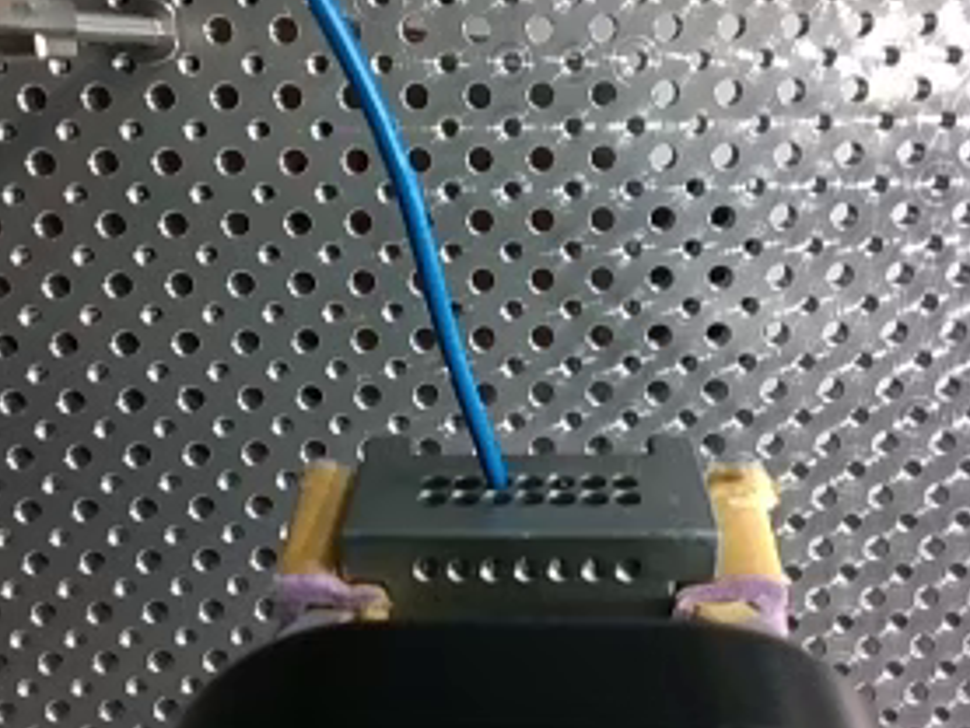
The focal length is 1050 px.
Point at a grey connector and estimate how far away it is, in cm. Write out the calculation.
Location: (527, 519)
Edges: (337, 528), (716, 528)
Size in pixels = 716 − 337 = 379 px
Actual size ≈ 4.1 cm
Depth = focal length × actual size ÷ size in pixels = 1050 × 4.1 ÷ 379 = 11.4 cm
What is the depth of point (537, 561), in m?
0.114
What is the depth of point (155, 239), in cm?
34.6
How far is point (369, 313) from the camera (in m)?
0.354
